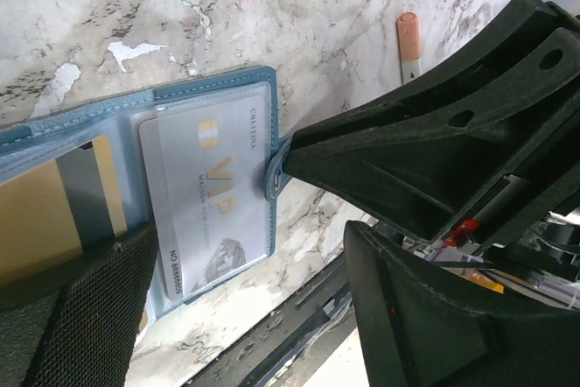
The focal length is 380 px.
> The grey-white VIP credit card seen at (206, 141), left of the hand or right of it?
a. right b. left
b.
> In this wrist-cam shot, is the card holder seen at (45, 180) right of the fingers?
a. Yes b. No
b.
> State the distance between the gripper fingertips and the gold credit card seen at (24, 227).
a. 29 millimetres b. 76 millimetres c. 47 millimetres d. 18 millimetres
b.
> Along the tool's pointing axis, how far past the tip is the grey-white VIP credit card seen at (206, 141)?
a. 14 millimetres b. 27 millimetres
b.
